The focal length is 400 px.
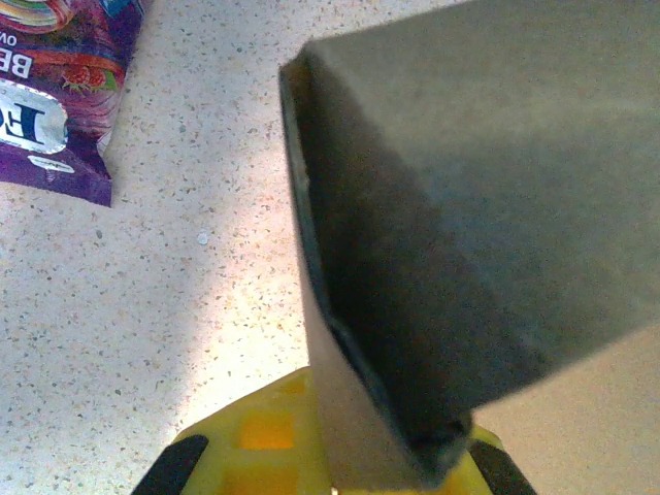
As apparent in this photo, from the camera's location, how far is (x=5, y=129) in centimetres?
21.2

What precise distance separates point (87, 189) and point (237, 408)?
224mm

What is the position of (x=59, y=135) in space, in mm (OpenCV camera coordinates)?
(-148, -61, 217)

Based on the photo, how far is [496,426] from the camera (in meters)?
0.31

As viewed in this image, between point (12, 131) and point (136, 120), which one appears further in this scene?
point (136, 120)

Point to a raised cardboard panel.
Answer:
[464,206]

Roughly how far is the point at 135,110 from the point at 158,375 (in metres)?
0.17

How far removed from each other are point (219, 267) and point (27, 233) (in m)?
0.12

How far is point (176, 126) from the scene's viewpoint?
0.837 feet

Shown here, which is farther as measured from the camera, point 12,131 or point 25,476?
point 25,476

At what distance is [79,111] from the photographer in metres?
0.22

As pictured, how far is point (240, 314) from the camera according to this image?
0.898 feet

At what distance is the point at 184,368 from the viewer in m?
0.27

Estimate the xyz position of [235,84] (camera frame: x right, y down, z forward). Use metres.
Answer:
(-0.061, -0.105, 0.259)

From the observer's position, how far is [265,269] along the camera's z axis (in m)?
0.27

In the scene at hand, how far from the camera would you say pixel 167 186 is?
0.845 feet

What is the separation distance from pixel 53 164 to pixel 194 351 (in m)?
0.14
